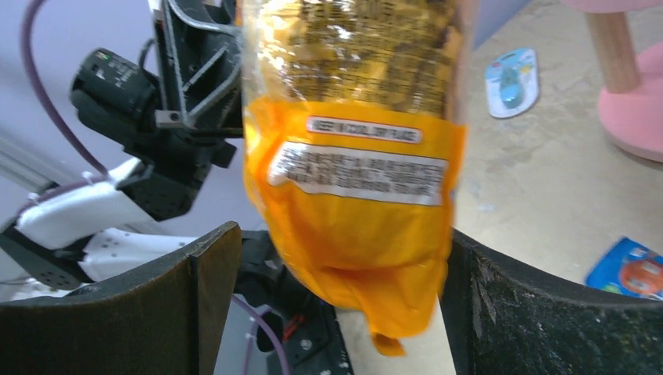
Q: Which way, and how far, should the hand shift sideways to be centered on the blue packet at column 627, row 273 (millimetres)? Format: JSON Count left as positive.
A: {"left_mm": -239}
Q: After a 74 mm push forward along its pointing axis, is the end effector still shy of the blue packet at column 627, row 273? Format: JSON
A: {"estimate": false}
